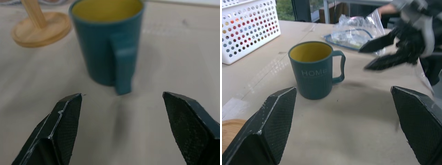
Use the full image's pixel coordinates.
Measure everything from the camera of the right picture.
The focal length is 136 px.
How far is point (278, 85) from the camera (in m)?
0.305
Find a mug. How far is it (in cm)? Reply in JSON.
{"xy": [313, 70], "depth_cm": 22.4}
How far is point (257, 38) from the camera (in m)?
0.441
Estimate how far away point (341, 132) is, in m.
0.210
